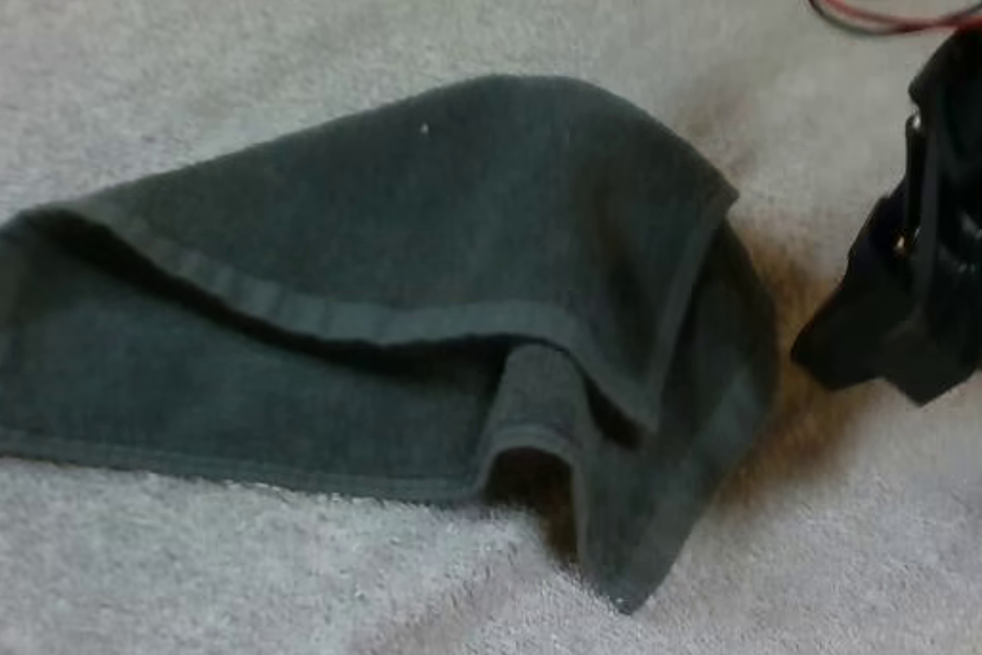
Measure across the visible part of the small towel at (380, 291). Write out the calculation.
Physical size ≈ 23.3 cm
Edge pixels: (38, 207), (773, 388)
Size in pixels = √((773 - 38)² + (388 - 207)²) = 757 px
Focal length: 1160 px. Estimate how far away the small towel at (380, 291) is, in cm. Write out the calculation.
Distance = focal length · physical size / size in pixels = 1160 · 23.3 / 757 = 35.7 cm
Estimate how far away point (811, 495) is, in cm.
38.5
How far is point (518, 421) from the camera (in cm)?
33.6
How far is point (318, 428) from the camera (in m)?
0.342
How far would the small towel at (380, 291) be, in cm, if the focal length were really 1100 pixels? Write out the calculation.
Distance = focal length · physical size / size in pixels = 1100 · 23.3 / 757 = 33.9 cm
